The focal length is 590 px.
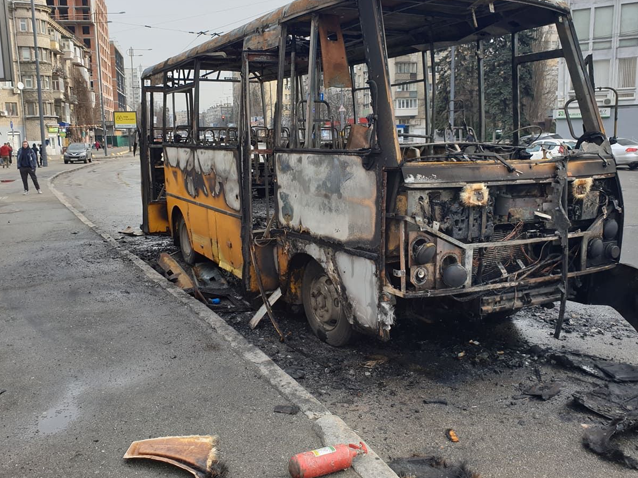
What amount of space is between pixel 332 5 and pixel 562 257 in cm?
253

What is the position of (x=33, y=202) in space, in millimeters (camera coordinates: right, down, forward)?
(-8149, -1055, 16546)

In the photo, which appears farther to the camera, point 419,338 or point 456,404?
point 419,338

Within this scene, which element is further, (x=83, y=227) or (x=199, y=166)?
(x=83, y=227)

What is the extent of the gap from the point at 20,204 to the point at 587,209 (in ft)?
50.3

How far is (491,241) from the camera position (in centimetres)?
429

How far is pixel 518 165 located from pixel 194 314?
10.8 ft

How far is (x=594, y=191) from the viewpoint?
4.69m

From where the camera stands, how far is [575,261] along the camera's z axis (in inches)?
187

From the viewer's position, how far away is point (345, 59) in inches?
182

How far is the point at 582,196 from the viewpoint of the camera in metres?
4.60

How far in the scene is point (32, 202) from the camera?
1656 cm

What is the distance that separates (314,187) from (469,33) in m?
2.22

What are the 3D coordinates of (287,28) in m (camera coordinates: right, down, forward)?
(-0.27, -1.80, 5.00)

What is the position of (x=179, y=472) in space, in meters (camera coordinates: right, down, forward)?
(-0.73, 1.22, 3.06)

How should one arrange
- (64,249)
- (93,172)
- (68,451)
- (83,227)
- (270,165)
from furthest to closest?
(93,172)
(83,227)
(64,249)
(270,165)
(68,451)

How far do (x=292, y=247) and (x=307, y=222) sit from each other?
16.8 inches

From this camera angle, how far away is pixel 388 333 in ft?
13.8

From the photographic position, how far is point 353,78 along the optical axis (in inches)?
227

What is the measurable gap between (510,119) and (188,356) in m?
3.70

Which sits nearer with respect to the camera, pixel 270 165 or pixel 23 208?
pixel 270 165

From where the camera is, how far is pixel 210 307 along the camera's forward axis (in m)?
6.67

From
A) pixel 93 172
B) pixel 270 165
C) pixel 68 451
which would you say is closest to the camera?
pixel 68 451
